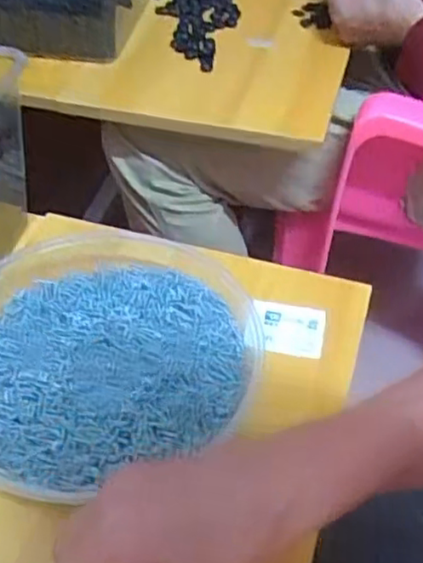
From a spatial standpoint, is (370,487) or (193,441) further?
(193,441)

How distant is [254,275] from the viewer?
53.4cm

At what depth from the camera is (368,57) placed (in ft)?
2.739

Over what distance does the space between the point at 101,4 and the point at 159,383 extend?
503 mm

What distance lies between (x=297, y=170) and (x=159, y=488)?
0.603 metres

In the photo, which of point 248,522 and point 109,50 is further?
point 109,50

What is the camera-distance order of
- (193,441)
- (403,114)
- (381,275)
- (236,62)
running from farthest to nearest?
1. (381,275)
2. (236,62)
3. (403,114)
4. (193,441)

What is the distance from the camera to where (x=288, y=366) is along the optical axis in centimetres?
48.6

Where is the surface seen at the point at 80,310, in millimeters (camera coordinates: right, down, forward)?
(-101, 23, 495)

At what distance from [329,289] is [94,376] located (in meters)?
0.210

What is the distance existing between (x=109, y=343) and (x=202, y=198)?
0.407m

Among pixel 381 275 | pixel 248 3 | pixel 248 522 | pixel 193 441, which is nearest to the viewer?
pixel 248 522

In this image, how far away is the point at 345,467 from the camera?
31.3 cm

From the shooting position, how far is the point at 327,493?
1.009 feet

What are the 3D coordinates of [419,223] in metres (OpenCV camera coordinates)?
(0.271, -0.075, 0.864)

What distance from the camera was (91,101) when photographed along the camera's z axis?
732mm

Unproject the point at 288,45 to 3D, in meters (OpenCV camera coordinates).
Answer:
(0.094, -0.289, 0.836)

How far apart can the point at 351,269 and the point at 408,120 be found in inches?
20.10

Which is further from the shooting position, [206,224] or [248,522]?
[206,224]

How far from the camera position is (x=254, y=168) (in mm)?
791

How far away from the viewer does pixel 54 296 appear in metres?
0.509

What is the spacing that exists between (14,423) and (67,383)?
0.044m

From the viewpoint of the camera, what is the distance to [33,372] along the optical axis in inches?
17.41
